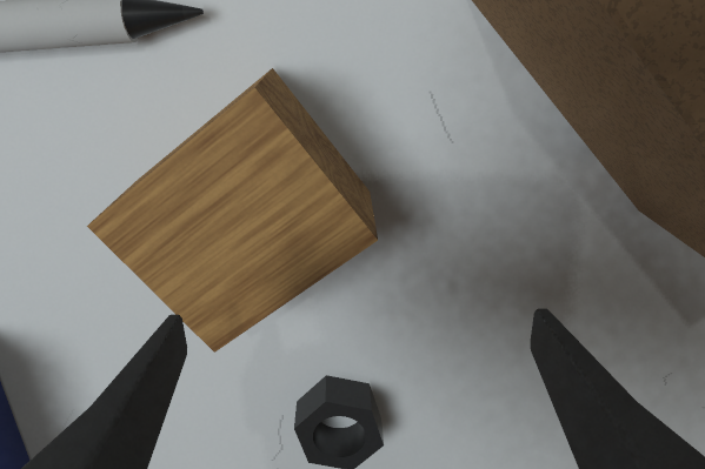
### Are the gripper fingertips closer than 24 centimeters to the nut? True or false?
True

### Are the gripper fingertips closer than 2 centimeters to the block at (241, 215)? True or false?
False

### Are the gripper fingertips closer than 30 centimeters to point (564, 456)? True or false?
True

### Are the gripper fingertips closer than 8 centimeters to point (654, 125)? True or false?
True

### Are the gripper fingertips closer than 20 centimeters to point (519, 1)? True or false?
True

